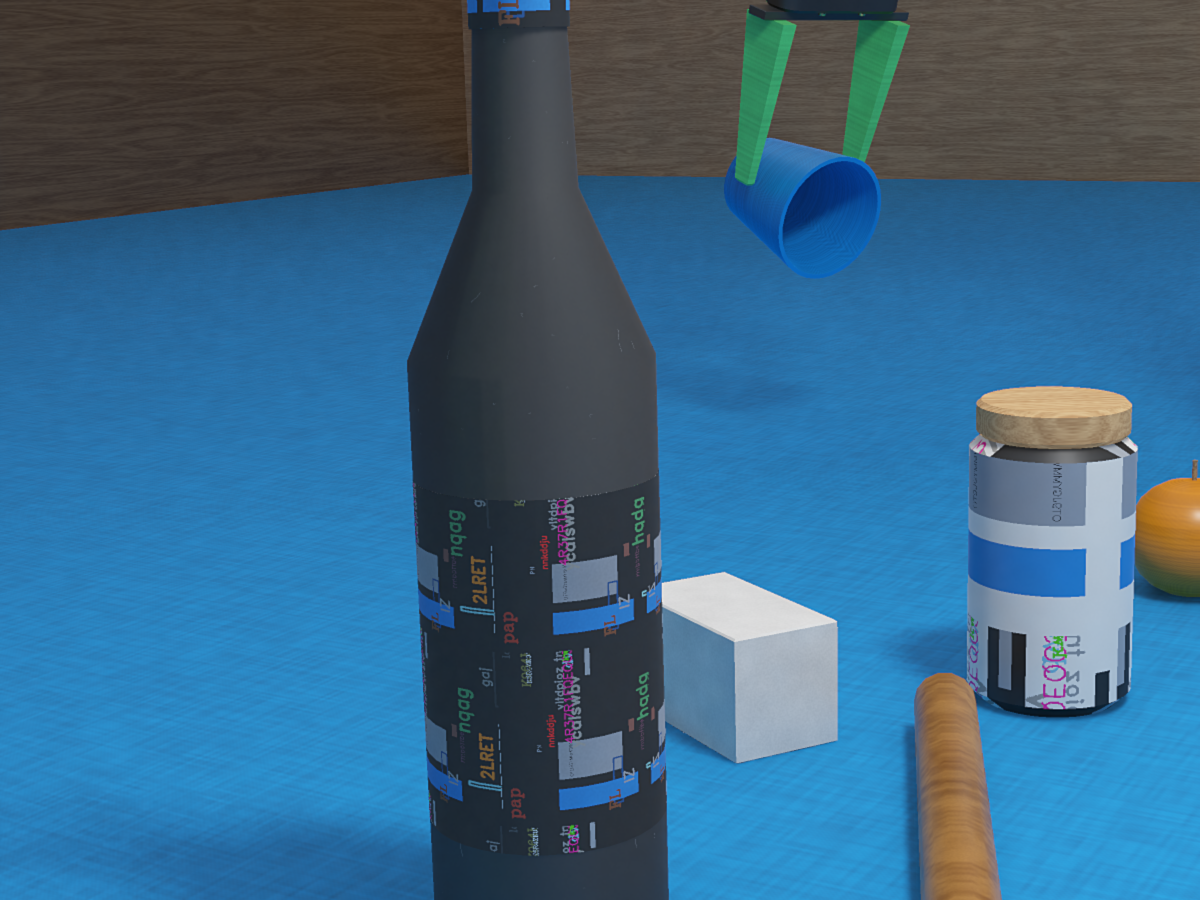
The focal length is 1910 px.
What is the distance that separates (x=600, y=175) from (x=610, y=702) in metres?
3.770

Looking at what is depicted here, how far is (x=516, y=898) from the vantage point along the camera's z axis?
0.579 metres

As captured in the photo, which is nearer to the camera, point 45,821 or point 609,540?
point 609,540

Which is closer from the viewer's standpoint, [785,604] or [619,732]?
[619,732]

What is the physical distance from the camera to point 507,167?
0.555 meters

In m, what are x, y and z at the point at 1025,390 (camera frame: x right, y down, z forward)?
(0.182, -0.025, 0.814)

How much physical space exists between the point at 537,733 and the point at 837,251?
2.660 ft

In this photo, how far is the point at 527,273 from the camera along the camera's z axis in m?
0.551

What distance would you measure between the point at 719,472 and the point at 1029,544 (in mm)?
501

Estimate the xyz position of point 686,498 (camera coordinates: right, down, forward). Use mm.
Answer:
(54, 30, 1196)

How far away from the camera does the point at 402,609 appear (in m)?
0.975

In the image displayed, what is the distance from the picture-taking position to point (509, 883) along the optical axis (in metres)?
0.578

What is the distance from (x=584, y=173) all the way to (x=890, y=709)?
357.1 centimetres

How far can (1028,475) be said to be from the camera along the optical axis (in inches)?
30.26

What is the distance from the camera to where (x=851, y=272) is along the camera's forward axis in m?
2.342

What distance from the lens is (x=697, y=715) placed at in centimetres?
77.4

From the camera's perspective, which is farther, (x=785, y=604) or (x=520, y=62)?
(x=785, y=604)
